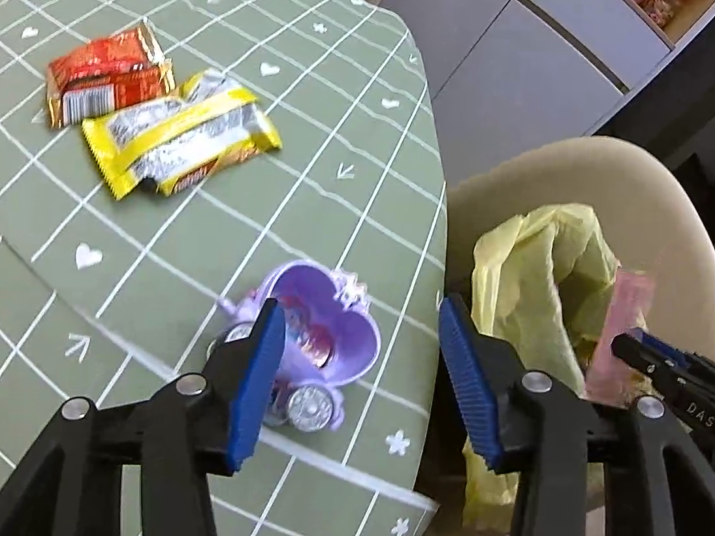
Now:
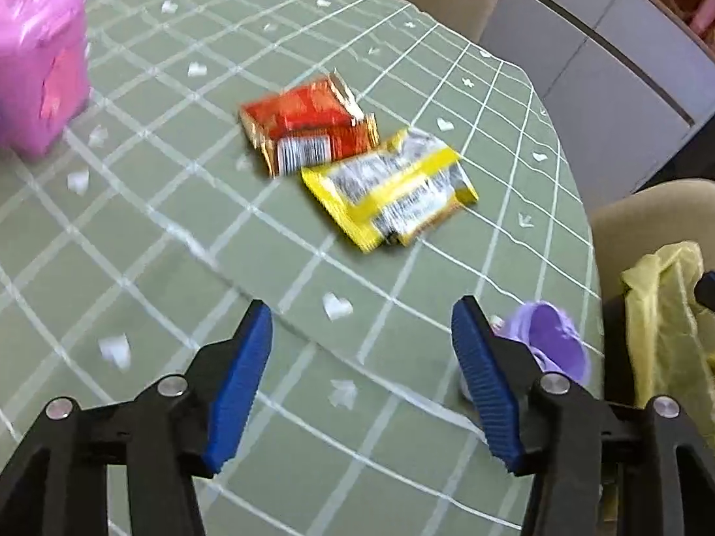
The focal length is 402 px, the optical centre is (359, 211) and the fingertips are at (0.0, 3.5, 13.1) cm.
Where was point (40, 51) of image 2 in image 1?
out of view
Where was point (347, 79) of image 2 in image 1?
[167, 28]
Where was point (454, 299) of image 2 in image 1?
[218, 254]
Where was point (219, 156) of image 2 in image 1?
[20, 112]
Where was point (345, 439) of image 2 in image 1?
[73, 393]
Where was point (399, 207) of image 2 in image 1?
[165, 153]
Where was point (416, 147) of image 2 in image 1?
[208, 90]
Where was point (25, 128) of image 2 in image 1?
out of view
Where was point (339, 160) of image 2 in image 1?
[121, 108]
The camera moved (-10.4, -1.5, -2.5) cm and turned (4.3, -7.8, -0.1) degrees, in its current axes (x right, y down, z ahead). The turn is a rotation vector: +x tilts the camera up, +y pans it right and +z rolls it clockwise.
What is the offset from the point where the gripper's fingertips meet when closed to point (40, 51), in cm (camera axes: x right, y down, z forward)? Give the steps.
Match in image 1: out of view, so can't triangulate
Depth ≈ 14.8 cm
Right of the camera ≈ -16.7 cm
Down from the camera ≈ -8.3 cm
From the fingertips = (right, down, depth) - fingertips = (-16.7, -8.3, 14.8) - (0.0, 3.5, 13.1) = (-16.7, -11.8, 1.7) cm
Between the fingers? no
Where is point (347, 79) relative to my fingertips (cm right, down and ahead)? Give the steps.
Match in image 1: (167, 28)
Lens distortion: too large to triangulate
Depth ≈ 33.1 cm
Right of the camera ≈ -1.0 cm
Down from the camera ≈ -11.3 cm
From the fingertips = (right, down, depth) - fingertips = (-1.0, -11.3, 33.1) - (0.0, 3.5, 13.1) = (-1.0, -14.8, 20.0) cm
Between the fingers? no
